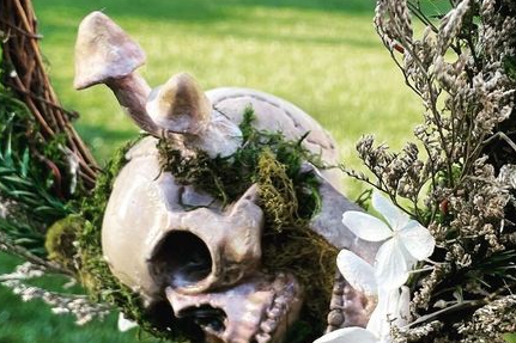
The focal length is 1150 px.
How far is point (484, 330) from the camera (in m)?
0.235
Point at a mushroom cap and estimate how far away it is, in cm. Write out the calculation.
Pixel: (104, 51)
Edge pixels: (95, 11), (110, 83)
Size in the image = √((110 - 95)² + (83 - 11)²) = 74 px
Physical size ≈ 1.7 cm
Distance from the camera = focal length · physical size / size in the image = 1150 · 1.7 / 74 = 26.4 cm
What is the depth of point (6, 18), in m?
0.320
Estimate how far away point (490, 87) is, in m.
0.219
